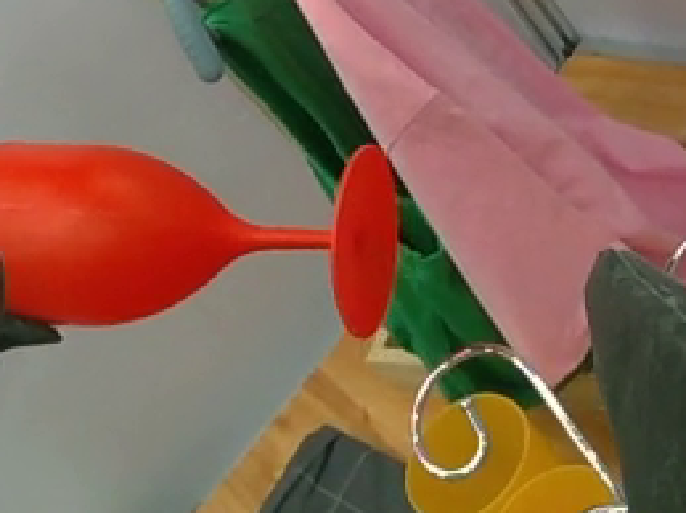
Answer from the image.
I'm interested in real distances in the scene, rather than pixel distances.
The Euclidean distance from the spot at [393, 215] to the spot at [605, 107] measures 26.8 in.
The straight-line distance between the spot at [43, 252] and the spot at [403, 487] is 19.7 in.
The spot at [17, 228] lies at a distance from the spot at [626, 19] of about 32.0 in.
In this image, the depth of the spot at [403, 487] is roughly 33.2 in.
The spot at [626, 19] lies at roughly 41.7 in from the camera.
The distance from the camera to the spot at [17, 228] is 16.1 in.
Along the camera's viewing axis, the spot at [144, 305] is 16.5 in out.
